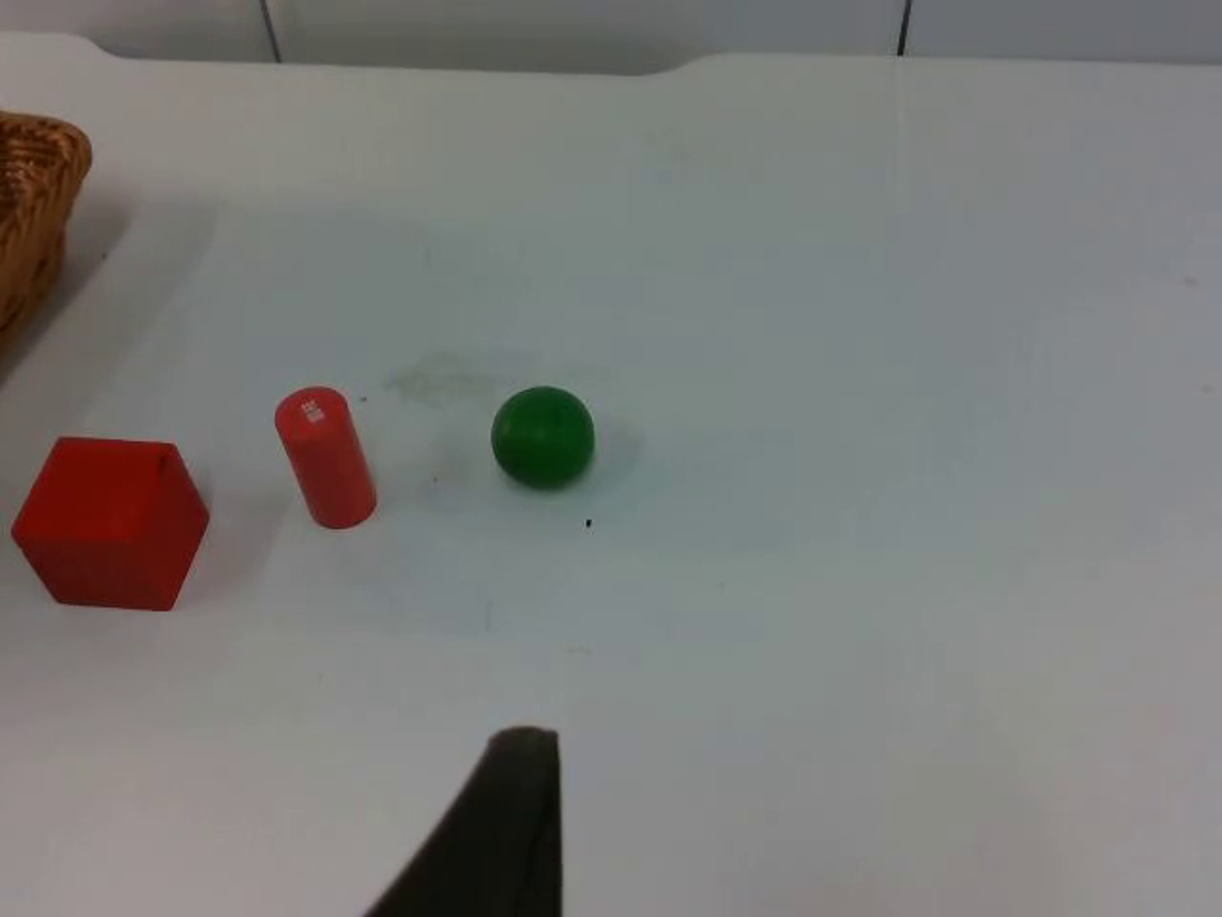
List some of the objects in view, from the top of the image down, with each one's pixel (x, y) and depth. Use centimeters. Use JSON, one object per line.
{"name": "red cylinder", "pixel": [316, 428], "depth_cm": 45.8}
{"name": "green ball", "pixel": [543, 436], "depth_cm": 48.8}
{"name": "red cube", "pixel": [102, 522], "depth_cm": 44.7}

